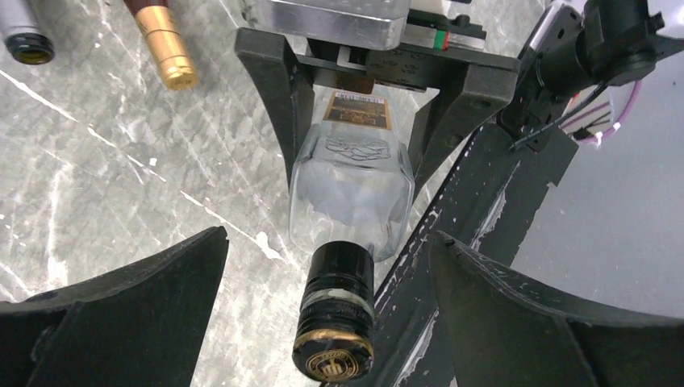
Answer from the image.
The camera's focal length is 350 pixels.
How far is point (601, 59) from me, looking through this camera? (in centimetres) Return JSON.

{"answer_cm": 33.2}

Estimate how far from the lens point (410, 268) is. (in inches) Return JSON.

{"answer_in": 14.7}

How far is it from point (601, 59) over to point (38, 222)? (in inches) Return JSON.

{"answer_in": 21.3}

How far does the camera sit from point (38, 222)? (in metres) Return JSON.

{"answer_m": 0.301}

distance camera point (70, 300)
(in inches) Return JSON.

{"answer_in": 2.8}

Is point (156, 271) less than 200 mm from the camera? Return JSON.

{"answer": true}

